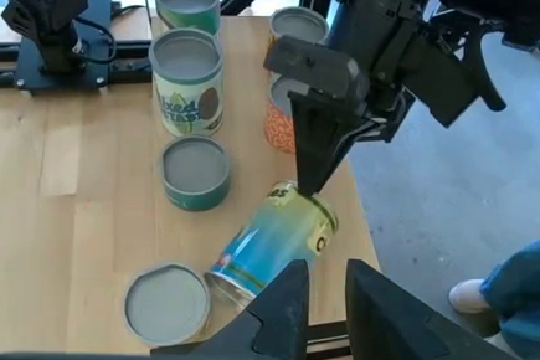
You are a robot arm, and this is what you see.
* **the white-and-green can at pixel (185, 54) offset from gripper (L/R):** left 10.1 cm
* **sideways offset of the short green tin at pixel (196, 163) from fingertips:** left 9.3 cm
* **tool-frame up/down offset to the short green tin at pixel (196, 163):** down 3.4 cm
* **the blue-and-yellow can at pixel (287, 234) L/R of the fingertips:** left
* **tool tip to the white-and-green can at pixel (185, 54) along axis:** 28.6 cm
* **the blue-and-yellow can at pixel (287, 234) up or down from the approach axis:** down
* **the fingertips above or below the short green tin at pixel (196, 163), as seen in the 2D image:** below
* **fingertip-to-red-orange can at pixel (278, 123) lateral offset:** left 1.9 cm
